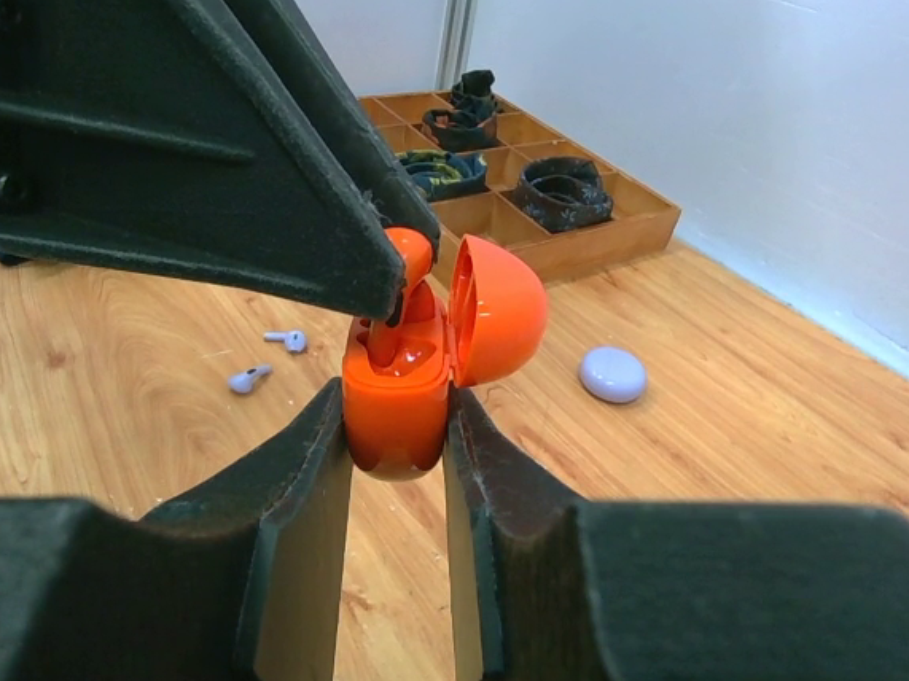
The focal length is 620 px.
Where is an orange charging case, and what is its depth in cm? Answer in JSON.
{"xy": [472, 342], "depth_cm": 10.7}
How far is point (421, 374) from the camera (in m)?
0.114
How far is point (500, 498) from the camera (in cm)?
8.1
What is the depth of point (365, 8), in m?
0.803
